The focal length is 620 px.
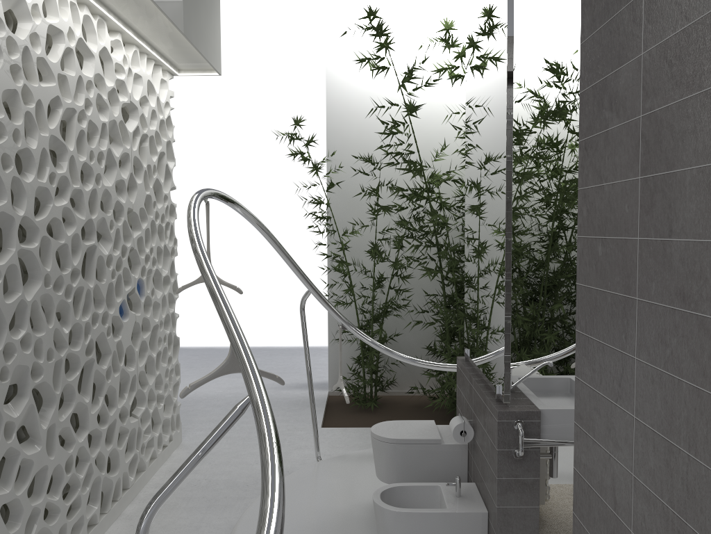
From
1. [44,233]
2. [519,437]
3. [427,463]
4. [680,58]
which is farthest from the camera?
[427,463]

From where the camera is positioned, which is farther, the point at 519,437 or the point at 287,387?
the point at 287,387

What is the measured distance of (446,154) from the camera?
6.80m

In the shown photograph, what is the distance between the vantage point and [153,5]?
144 inches

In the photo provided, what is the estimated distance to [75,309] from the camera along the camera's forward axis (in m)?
3.43

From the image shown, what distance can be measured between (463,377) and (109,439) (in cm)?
225

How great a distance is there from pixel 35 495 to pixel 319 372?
5.03 metres

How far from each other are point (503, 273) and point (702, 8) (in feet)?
5.95

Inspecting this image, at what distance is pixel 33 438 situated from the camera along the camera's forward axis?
9.81 ft

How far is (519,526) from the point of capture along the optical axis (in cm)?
283

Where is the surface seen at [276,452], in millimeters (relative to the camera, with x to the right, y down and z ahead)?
(-211, 495, 1646)

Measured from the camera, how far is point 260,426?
1.79 meters

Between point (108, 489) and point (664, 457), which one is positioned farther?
point (108, 489)

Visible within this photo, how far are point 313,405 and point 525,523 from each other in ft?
7.22

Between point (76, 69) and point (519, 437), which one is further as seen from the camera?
point (76, 69)

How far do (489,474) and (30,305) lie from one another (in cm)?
233

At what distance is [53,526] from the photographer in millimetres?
3106

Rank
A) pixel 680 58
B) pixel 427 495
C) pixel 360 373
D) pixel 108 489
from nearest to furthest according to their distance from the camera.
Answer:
1. pixel 680 58
2. pixel 427 495
3. pixel 108 489
4. pixel 360 373

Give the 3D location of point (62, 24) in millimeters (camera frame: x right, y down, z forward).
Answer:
(-1537, -1271, 3234)

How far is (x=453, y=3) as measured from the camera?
22.0 ft

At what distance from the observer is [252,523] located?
3519mm

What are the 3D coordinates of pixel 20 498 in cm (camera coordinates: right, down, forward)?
(-153, 105, 281)

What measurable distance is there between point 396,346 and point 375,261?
3.23ft
